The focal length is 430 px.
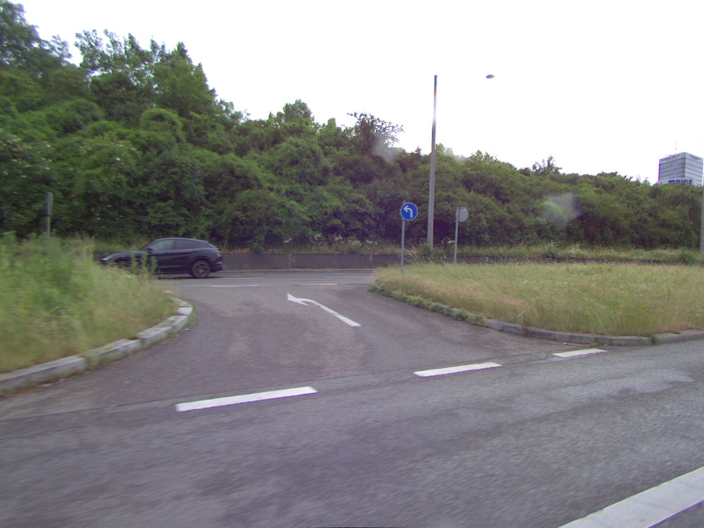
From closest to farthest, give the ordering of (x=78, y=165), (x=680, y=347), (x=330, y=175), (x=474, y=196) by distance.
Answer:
(x=680, y=347) < (x=78, y=165) < (x=330, y=175) < (x=474, y=196)

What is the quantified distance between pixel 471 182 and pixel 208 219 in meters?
21.7

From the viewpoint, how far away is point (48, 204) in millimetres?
18206

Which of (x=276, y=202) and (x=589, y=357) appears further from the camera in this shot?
(x=276, y=202)

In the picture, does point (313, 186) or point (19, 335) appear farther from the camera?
point (313, 186)

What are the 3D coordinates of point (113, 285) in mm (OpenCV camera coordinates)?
(-4766, 411, 8733)

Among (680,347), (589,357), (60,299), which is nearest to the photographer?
(60,299)

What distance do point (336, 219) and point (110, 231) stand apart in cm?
1161

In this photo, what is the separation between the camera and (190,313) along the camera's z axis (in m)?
9.08

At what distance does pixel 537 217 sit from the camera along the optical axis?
112 ft

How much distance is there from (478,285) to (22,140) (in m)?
21.0

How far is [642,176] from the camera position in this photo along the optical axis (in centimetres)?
5420

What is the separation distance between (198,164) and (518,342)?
21.0 m

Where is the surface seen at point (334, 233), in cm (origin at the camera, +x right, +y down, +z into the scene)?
(-108, -180, 2683)

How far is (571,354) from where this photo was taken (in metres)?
7.20

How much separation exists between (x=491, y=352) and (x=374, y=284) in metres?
7.50

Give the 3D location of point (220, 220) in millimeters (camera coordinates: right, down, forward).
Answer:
(-6861, -2206, 22801)

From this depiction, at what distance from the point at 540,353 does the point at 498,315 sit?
262cm

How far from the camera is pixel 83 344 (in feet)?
19.8

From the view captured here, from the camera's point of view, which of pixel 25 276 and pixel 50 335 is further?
pixel 25 276

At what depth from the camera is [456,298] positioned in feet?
36.7

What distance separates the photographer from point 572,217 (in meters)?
35.9

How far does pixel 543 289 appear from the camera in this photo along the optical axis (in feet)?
32.9
